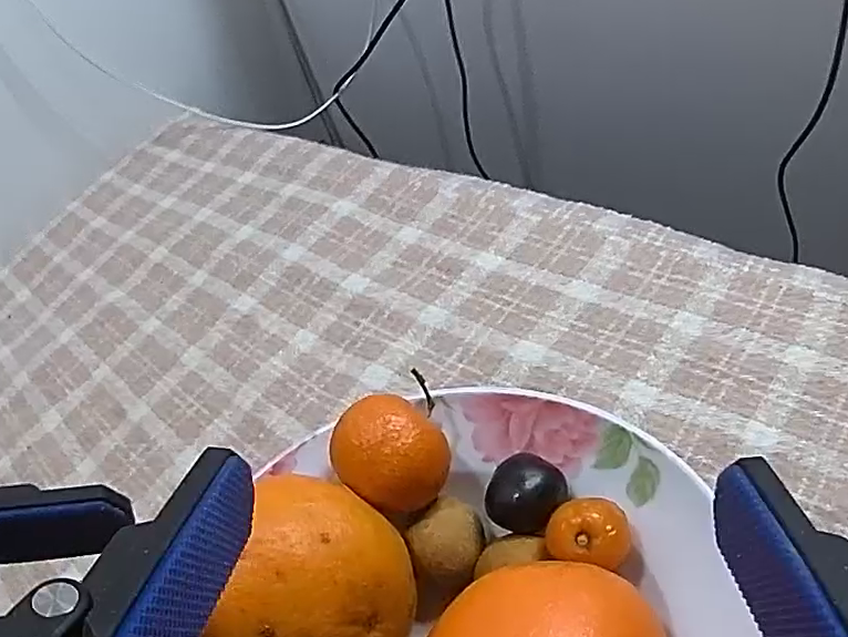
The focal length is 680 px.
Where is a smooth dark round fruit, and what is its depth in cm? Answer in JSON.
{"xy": [526, 487], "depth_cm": 19.5}
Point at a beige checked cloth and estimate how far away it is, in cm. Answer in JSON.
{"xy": [237, 283], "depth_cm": 35.0}
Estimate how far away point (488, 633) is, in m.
0.14
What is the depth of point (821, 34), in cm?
33.0
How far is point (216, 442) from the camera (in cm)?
27.9
